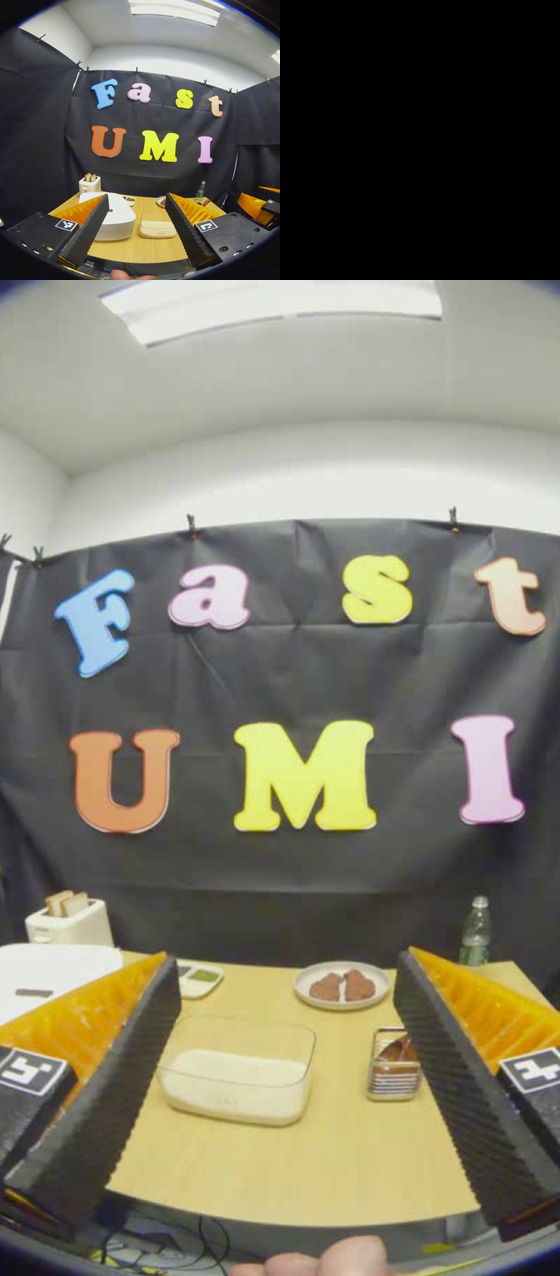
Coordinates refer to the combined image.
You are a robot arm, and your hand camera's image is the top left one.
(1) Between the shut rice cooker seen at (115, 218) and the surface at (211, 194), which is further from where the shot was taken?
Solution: surface at (211, 194)
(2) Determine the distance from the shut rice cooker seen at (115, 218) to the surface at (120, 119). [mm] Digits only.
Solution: 871
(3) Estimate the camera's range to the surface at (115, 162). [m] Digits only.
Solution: 1.009
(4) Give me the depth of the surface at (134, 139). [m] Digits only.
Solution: 1.038
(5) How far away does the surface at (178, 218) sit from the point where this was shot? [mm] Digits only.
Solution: 93
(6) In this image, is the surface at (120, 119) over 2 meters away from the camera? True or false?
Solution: False
